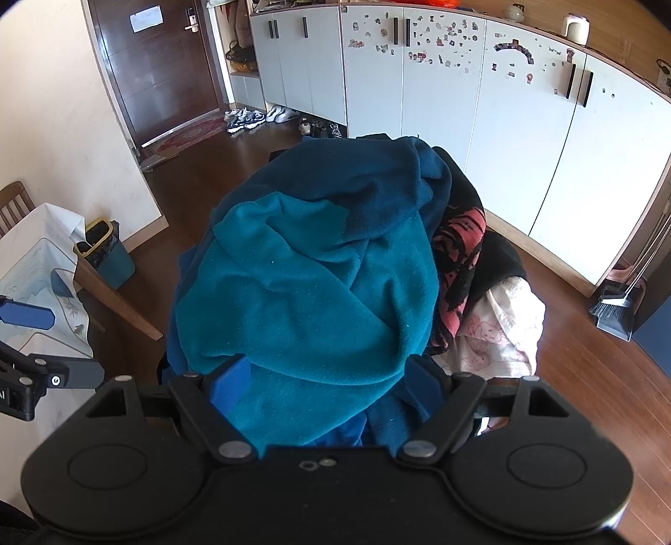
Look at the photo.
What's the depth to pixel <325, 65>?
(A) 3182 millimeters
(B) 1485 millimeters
B
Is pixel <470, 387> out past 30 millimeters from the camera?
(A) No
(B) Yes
B
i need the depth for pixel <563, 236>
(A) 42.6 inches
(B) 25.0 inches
A
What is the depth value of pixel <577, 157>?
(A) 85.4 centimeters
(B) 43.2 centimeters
A
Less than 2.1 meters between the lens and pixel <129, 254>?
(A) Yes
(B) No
A
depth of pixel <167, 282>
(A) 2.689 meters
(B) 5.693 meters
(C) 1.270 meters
C
